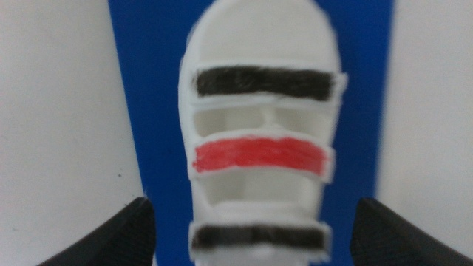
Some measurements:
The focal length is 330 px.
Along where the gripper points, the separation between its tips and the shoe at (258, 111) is 0.4 inches.
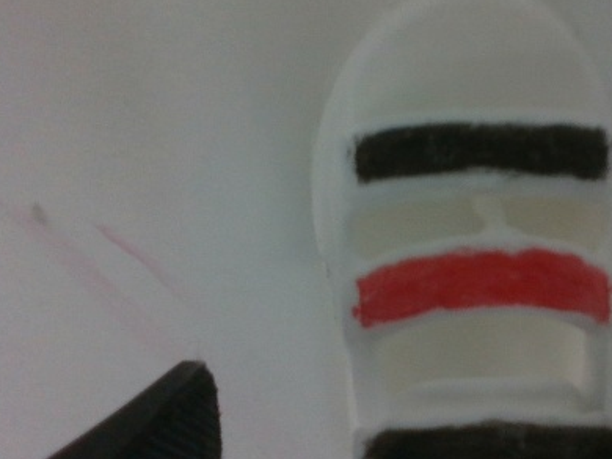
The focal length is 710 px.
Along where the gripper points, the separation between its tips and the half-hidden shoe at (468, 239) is 0.6 inches.
